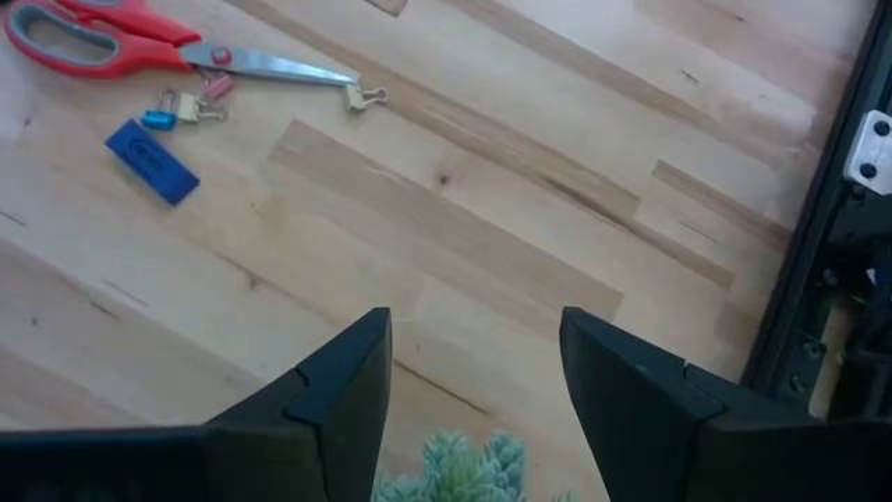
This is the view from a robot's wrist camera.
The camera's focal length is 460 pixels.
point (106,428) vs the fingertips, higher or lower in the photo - lower
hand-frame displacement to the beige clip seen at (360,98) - 5.9 cm to the left, 4.6 cm up, 18.0 cm forward
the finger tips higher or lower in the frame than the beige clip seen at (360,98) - lower
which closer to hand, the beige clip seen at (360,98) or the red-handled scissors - the beige clip
